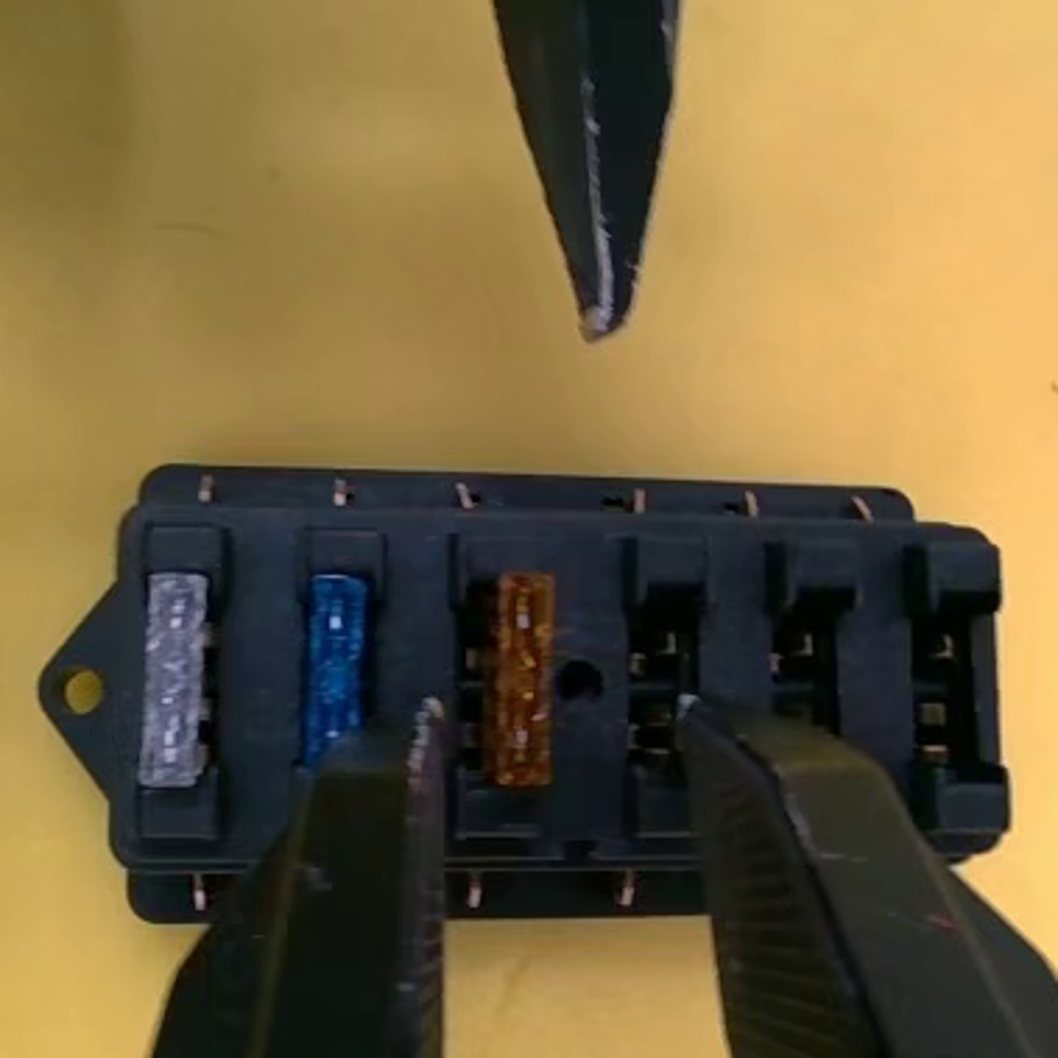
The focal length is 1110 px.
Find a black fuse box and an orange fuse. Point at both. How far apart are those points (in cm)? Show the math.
Black fuse box: at (830, 609), depth: about 11.5 cm
Orange fuse: at (517, 735), depth: about 10.7 cm
Difference across the image: about 3.5 cm
Depth difference = 11.5 - 10.7 = 0.8 cm
Total distance = sqrt(difference across the image^2 + depth difference^2) = sqrt(3.5^2 + 0.8^2) = 3.6 cm
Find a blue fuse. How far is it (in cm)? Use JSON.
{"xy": [339, 595], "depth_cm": 10.7}
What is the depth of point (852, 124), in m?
0.146
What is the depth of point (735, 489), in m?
0.127
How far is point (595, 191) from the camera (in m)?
0.090
